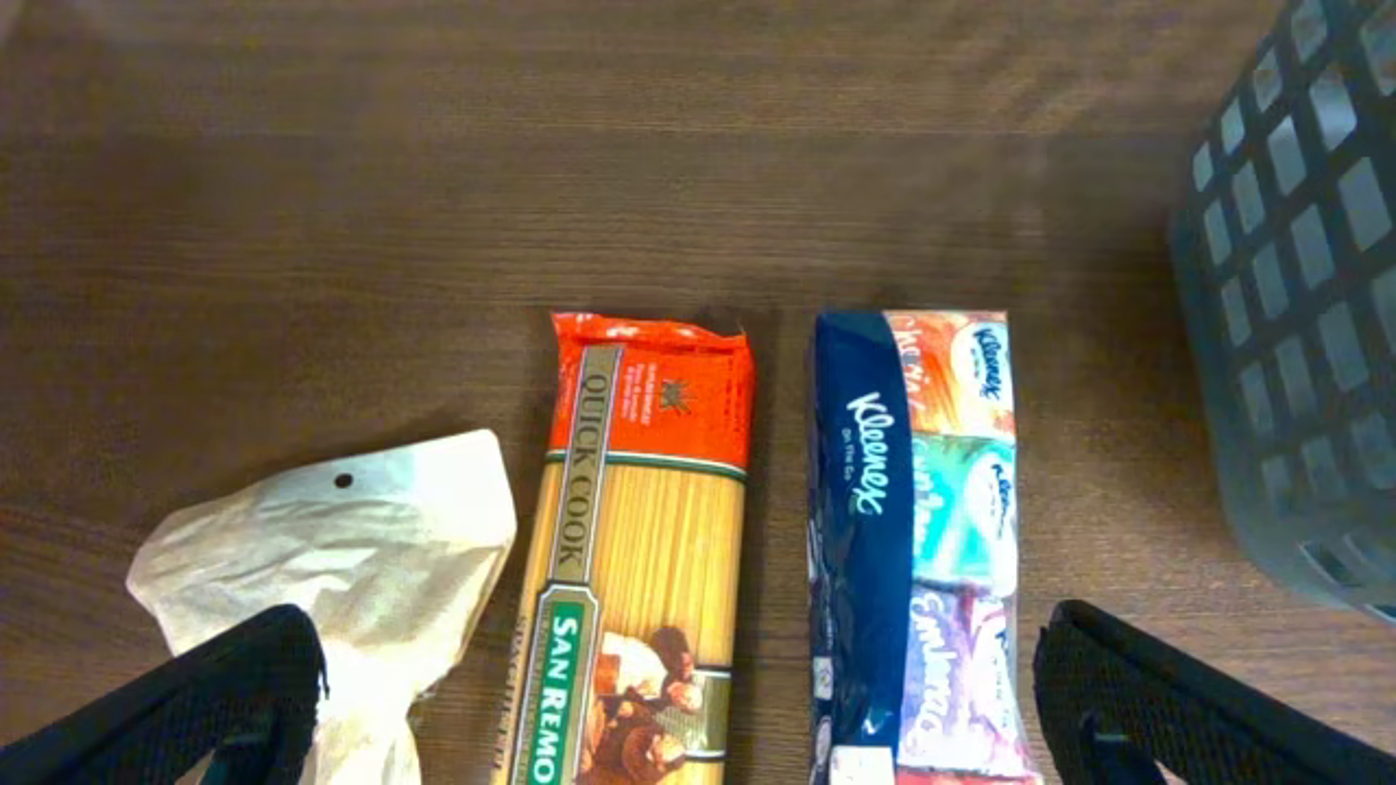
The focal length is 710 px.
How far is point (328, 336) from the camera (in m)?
0.35
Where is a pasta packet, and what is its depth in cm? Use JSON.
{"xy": [627, 609], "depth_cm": 26.4}
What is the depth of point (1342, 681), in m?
0.27
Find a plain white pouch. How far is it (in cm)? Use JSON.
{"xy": [365, 537], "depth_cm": 29.0}
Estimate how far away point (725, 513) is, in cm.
28.2
